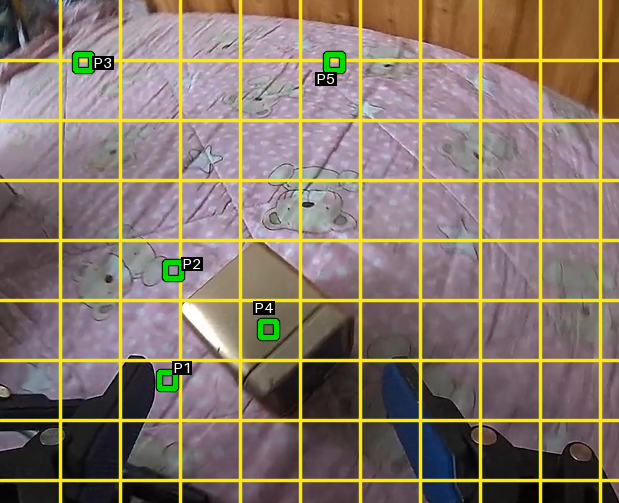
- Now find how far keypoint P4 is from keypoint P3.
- approx. 483 mm
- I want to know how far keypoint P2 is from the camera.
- approx. 196 mm
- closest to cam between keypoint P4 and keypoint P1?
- keypoint P4
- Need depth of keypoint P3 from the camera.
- approx. 391 mm
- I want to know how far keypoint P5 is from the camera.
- approx. 307 mm
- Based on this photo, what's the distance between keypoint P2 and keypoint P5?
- approx. 235 mm
